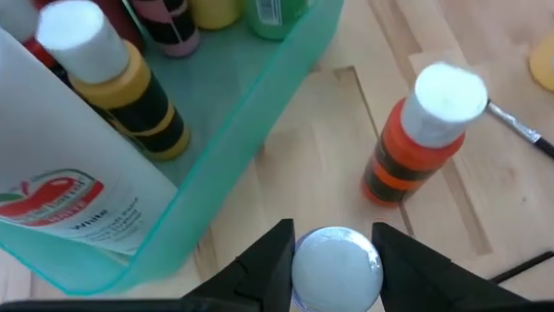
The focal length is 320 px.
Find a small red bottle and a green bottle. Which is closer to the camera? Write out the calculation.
Small red bottle: at (422, 137), depth ≈ 12.8 cm
Green bottle: at (273, 15), depth ≈ 22.0 cm
Depths: 12.8 < 22.0
Closer to the camera: small red bottle
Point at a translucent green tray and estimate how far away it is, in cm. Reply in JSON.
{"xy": [231, 86], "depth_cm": 23.4}
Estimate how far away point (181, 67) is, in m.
0.239
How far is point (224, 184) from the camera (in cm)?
18.6
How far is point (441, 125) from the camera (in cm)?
11.7
